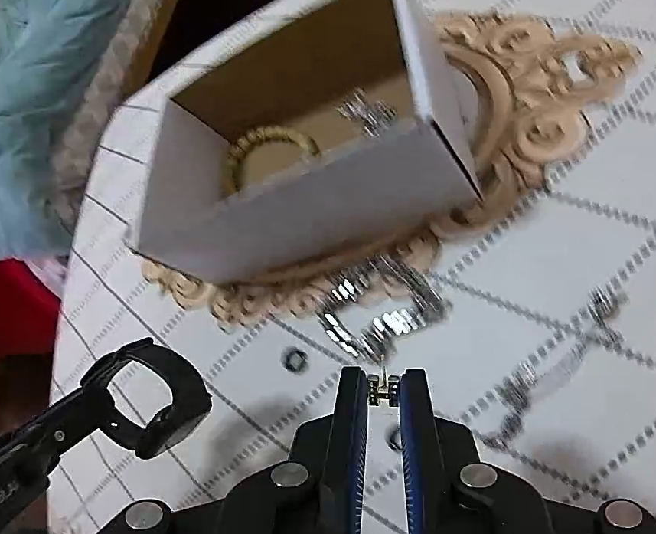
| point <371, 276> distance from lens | 24 cm. |
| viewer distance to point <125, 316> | 36 cm. |
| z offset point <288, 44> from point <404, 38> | 8 cm. |
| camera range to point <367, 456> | 21 cm. |
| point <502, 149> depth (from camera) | 22 cm. |
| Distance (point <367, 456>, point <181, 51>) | 167 cm. |
